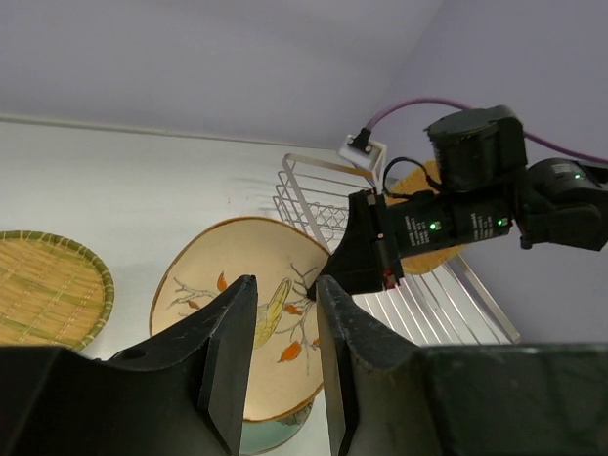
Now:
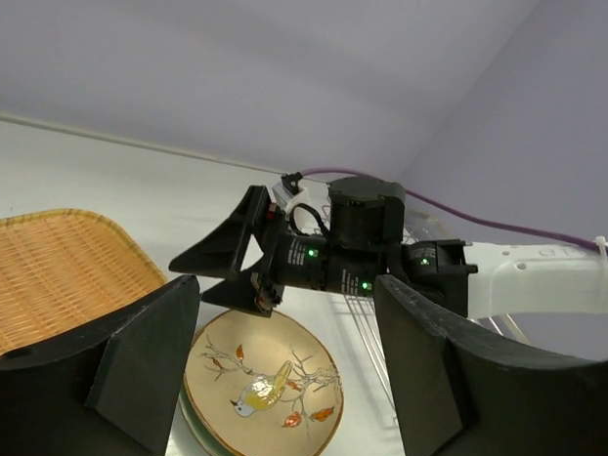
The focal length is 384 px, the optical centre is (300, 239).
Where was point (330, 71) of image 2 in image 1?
[274, 27]
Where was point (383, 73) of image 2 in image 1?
[330, 25]
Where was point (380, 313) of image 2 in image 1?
on the gripper
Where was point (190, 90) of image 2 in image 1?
[122, 60]
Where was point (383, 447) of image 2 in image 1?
hidden
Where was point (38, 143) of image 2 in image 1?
out of view
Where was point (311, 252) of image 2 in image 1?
moved
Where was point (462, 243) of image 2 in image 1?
moved
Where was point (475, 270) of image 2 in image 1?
moved
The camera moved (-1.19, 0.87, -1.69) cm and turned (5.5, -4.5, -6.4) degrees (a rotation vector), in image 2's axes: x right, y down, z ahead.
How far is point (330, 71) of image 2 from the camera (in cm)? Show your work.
Match in image 1: (274, 27)
Lens distortion: small
Without the rotation = (274, 27) rotated by (-5.5, 4.5, 6.4) degrees = (325, 73)
Disparity in x = 325 - 330 = -5 px, too small to triangulate
Depth by eye ~ 76.8 cm
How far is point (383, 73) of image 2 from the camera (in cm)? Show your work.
Match in image 1: (330, 25)
Lens distortion: small
Without the rotation = (330, 25) rotated by (-5.5, 4.5, 6.4) degrees = (379, 75)
Disparity in x = 379 - 383 = -4 px, too small to triangulate
Depth by eye ~ 81.8 cm
